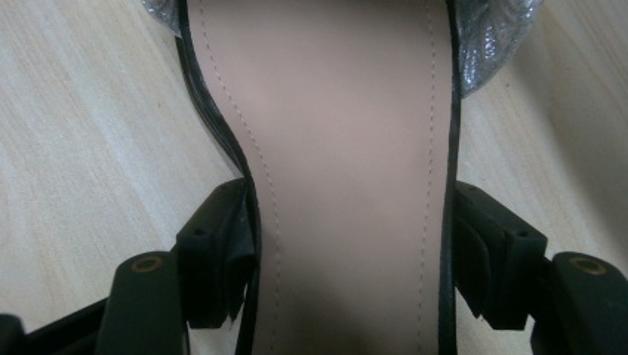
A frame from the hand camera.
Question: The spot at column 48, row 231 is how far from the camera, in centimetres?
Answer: 11.2 cm

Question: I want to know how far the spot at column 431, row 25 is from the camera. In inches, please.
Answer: 3.3 in

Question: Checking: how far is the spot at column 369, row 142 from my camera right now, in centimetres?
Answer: 8.2 cm

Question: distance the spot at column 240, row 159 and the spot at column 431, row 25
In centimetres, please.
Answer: 6.1 cm

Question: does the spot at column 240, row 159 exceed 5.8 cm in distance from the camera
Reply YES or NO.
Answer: YES

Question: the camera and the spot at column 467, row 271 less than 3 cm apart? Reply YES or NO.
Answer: NO

